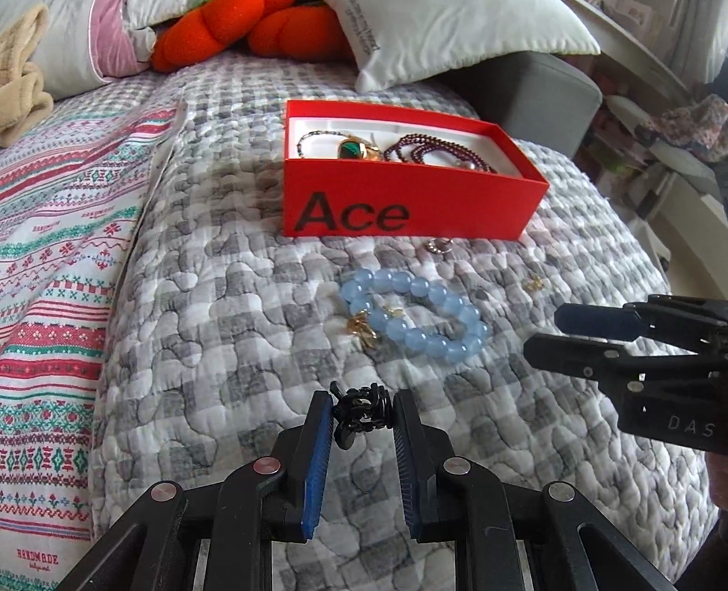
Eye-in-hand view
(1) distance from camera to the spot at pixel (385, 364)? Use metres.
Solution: about 0.163 metres
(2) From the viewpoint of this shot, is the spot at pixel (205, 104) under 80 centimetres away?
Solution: yep
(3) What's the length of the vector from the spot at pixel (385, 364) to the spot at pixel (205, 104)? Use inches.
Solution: about 16.4 inches
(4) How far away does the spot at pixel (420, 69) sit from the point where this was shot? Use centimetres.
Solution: about 41.1 centimetres
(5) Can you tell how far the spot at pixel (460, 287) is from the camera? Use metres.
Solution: about 0.206 metres
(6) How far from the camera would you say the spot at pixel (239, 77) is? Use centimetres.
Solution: about 44.3 centimetres
